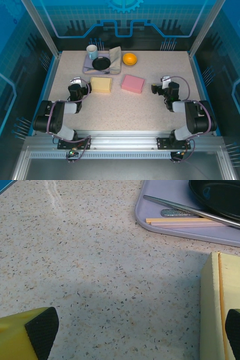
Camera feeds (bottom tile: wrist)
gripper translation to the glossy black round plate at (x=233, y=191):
right: 14.8 cm, up: 3.5 cm and forward: 23.2 cm
